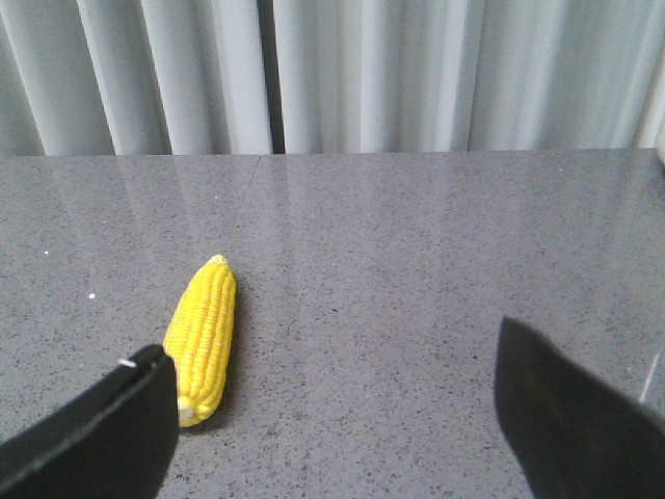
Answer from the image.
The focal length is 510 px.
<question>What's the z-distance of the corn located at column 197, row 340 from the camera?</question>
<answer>approx. 36.7 cm</answer>
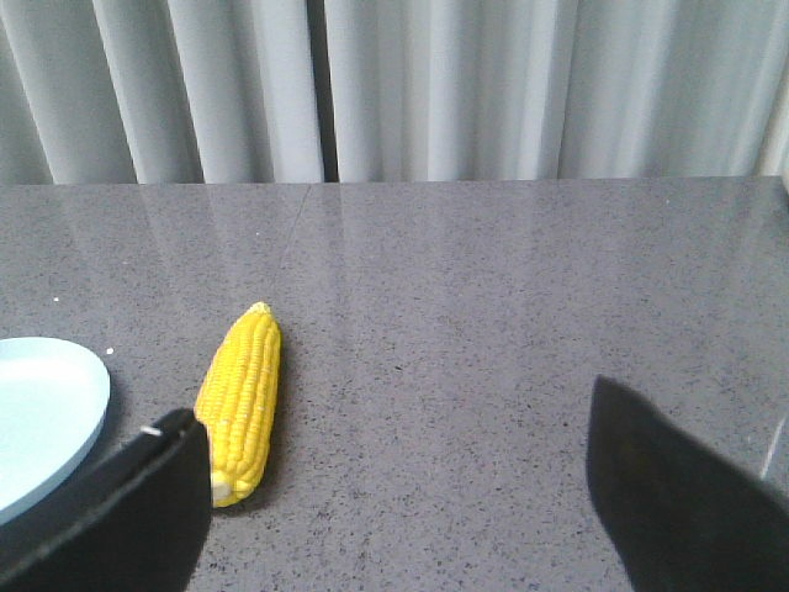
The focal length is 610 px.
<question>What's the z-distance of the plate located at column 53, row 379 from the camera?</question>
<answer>approx. 45.1 cm</answer>
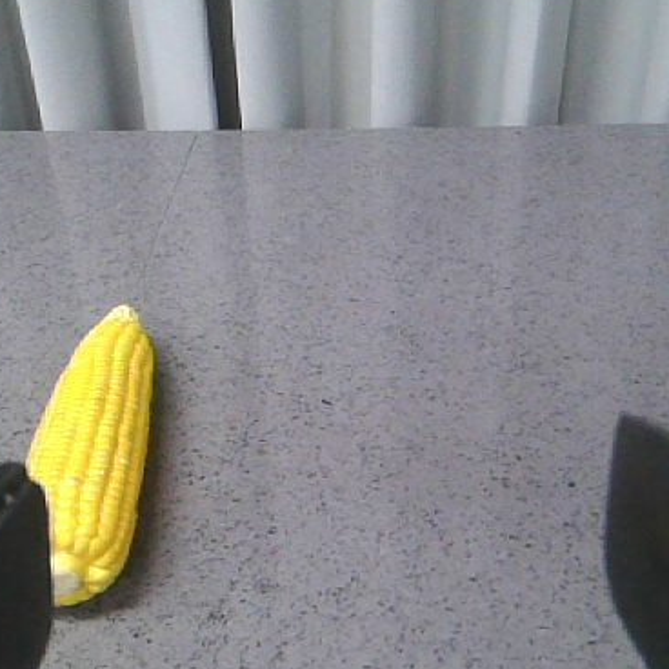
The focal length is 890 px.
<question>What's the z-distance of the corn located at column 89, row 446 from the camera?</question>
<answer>approx. 37.4 cm</answer>
